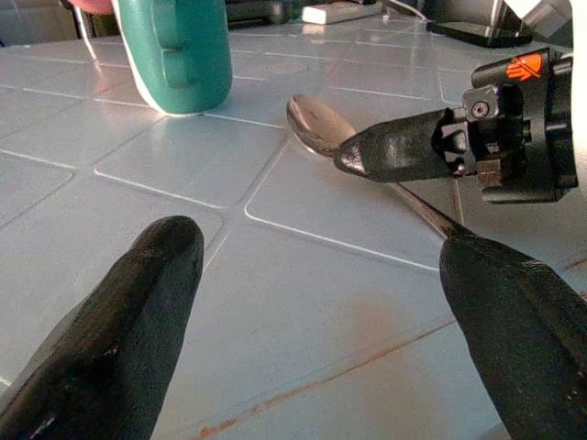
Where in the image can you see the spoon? (316,123)
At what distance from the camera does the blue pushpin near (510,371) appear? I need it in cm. This photo doesn't show any blue pushpin.
